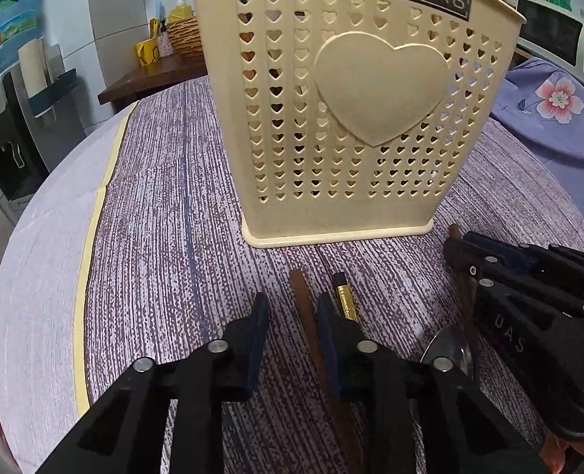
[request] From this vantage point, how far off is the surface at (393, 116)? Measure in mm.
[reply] about 90mm
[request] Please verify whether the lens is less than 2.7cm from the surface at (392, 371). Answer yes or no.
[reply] no
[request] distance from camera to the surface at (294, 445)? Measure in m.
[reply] about 0.085m
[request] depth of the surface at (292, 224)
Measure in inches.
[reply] about 5.7in
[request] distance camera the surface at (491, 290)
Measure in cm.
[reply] about 7.4cm
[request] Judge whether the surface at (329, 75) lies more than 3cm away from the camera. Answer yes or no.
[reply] yes
